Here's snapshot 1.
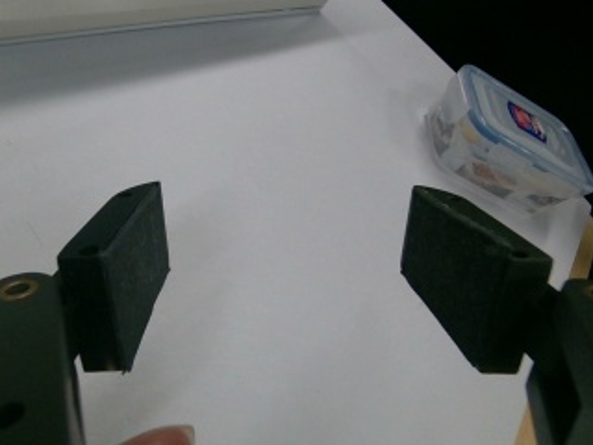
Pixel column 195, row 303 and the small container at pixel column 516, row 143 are 25.8 cm apart.
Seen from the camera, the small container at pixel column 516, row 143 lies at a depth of 30.4 cm.
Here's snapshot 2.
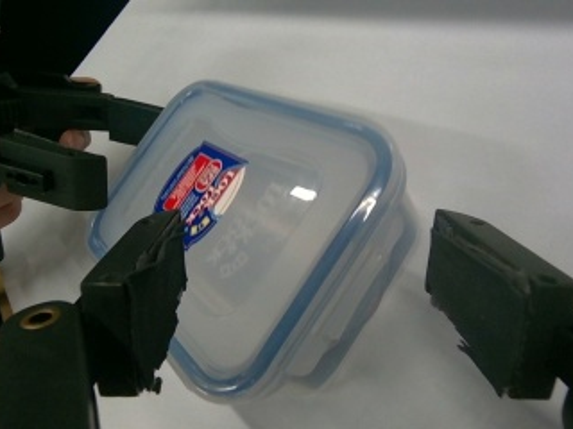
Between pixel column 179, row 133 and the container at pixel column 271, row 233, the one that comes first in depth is the container at pixel column 271, row 233.
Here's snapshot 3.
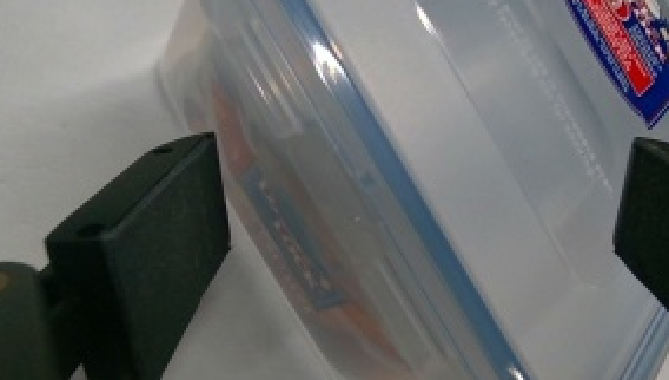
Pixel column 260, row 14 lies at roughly 8.3 cm from the camera.
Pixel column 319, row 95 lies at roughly 8.1 cm from the camera.
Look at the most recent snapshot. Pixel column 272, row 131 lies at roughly 9.4 cm from the camera.
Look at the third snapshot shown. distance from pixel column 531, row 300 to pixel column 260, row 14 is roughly 6.6 cm
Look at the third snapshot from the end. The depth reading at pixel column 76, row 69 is 20.6 cm.
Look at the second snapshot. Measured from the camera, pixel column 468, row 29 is 17.6 cm away.
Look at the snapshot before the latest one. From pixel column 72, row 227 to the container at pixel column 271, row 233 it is 22.6 cm.
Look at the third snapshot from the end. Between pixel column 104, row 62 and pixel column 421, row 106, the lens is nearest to pixel column 104, row 62.
